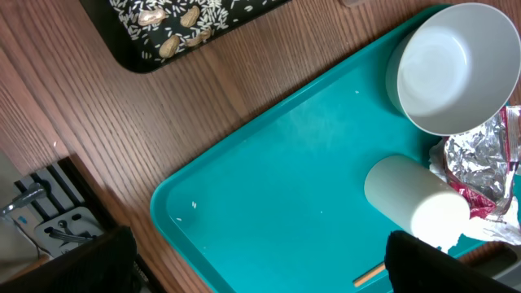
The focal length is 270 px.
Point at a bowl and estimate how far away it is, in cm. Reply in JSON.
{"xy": [454, 65], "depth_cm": 28.6}
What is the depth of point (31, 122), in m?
0.282
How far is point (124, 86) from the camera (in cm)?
27.9
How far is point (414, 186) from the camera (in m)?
0.257
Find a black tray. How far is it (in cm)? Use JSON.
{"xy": [134, 50], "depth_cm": 26.4}
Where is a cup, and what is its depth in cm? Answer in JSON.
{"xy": [408, 194], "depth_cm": 25.6}
